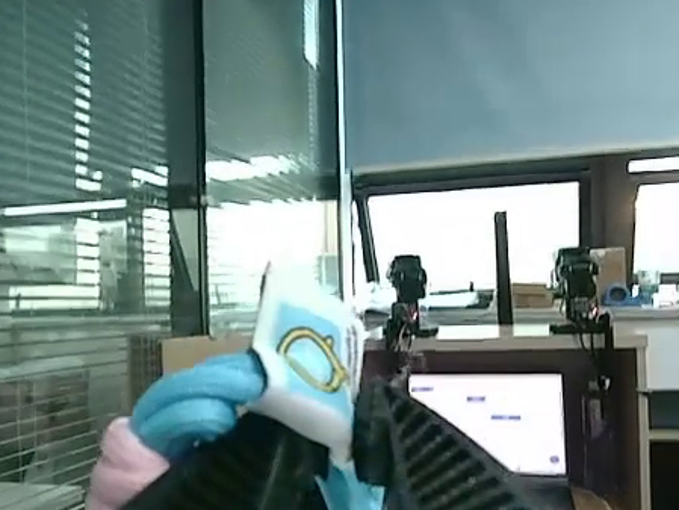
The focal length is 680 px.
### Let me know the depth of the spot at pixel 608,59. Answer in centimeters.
Approximately 173.9 centimeters

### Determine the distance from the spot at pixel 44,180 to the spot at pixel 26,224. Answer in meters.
Approximately 0.069 meters

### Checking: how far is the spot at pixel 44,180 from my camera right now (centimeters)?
Approximately 92.8 centimeters

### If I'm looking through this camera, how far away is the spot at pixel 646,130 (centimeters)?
Approximately 171.4 centimeters

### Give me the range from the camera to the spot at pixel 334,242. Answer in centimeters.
Approximately 181.0 centimeters

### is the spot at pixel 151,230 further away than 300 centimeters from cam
No

